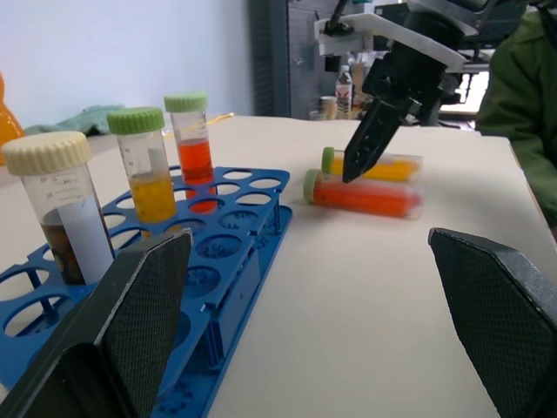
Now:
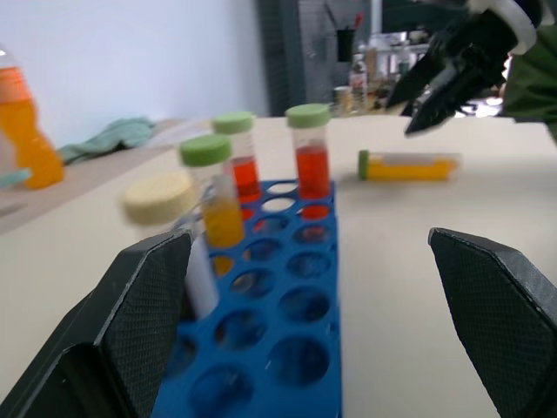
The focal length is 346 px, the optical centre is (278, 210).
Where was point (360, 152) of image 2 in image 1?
[325, 149]
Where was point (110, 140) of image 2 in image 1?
[82, 124]
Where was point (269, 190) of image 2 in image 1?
[224, 176]
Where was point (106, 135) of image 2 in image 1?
[79, 119]
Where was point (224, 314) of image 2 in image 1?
hidden
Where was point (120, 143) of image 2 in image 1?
[93, 128]
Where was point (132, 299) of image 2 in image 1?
on the gripper
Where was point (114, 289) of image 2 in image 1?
on the gripper
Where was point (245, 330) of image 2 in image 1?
hidden
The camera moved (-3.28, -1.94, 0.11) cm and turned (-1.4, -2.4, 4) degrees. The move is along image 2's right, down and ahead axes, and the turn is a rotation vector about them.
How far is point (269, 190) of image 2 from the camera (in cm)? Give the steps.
Same point in image 1: (224, 176)
Lens distortion: small
Without the rotation = (224, 176) rotated by (1.4, 2.4, -4) degrees = (236, 171)
Disparity in x = 236 − 269 = -33 px
Pixels from centre = 236 − 278 = -42 px
Depth = (focal length × move right − pixels from centre × move ahead) / disparity = (346 × (-3.28) − (-42) × 0.11) / (-33) = (-1134.88 − (-4.62)) / (-33) = -1130.26 / (-33) = 34.3 cm
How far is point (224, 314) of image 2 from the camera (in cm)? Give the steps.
Same point in image 1: hidden, so can't triangulate
Estimated depth ≈ 18.6 cm
